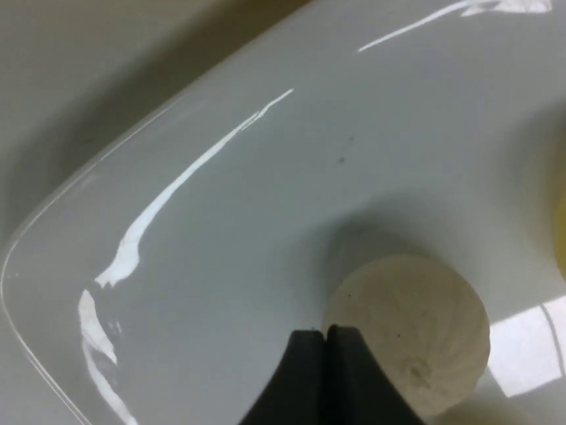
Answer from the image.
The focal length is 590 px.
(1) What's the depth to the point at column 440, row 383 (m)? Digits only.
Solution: 0.171
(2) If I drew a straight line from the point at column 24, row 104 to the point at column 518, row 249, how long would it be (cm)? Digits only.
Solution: 17.2
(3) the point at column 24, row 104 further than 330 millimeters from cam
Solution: No
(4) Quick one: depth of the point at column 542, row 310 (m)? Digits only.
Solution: 0.204
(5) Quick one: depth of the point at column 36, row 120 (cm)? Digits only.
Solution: 20.1
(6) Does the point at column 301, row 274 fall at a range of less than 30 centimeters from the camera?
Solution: Yes
